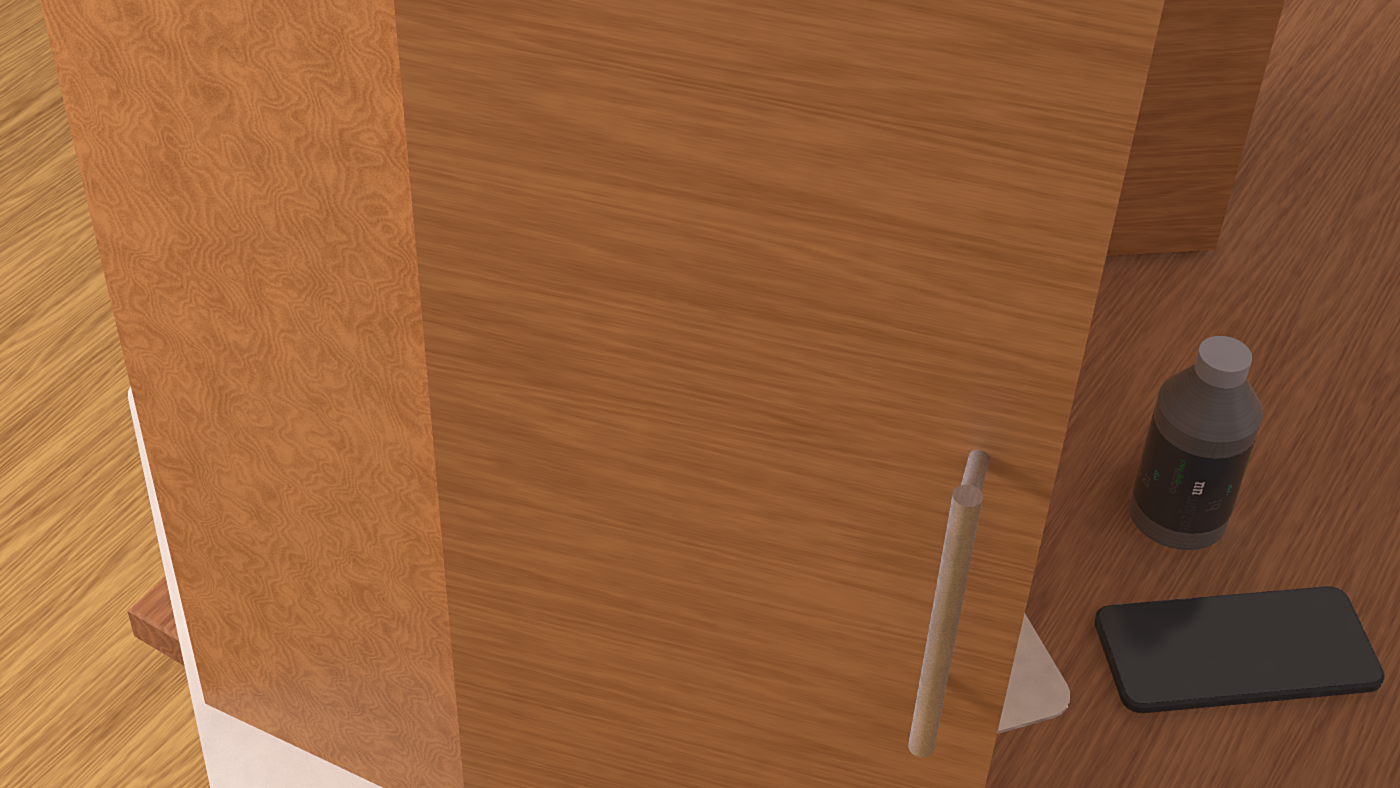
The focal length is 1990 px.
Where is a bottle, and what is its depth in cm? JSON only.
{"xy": [1197, 448], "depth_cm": 115.0}
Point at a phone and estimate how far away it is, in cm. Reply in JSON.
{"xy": [1237, 649], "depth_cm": 114.5}
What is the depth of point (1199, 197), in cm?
136.8
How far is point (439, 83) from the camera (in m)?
0.697
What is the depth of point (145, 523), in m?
2.304
